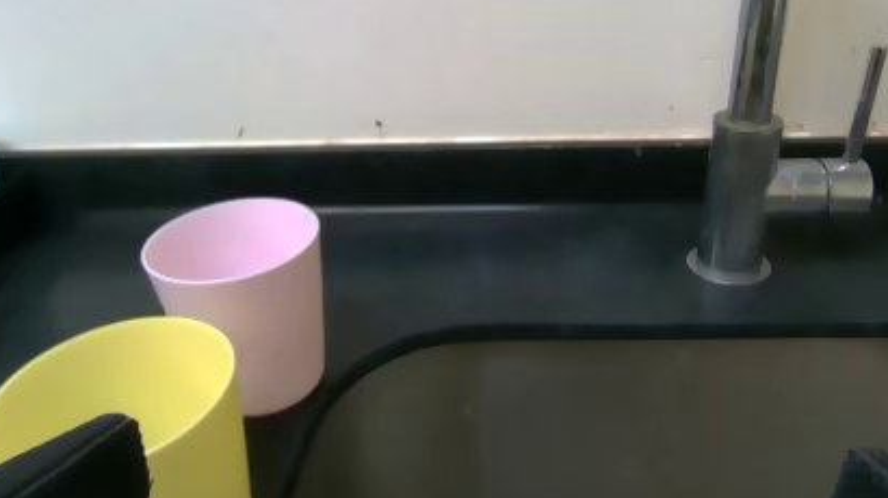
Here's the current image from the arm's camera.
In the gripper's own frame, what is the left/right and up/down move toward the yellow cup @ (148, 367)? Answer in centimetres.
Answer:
left: 13.1cm; down: 9.9cm
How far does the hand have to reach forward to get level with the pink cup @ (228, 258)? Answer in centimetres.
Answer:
21.8cm
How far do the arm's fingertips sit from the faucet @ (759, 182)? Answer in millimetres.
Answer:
313mm
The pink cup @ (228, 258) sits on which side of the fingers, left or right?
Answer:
left
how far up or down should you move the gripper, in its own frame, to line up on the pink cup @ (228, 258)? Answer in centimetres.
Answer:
down: 10.0cm
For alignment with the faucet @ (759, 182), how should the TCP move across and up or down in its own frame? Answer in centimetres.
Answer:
right: 13.7cm; down: 8.2cm
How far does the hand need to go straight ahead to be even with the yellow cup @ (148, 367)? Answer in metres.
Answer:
0.137m
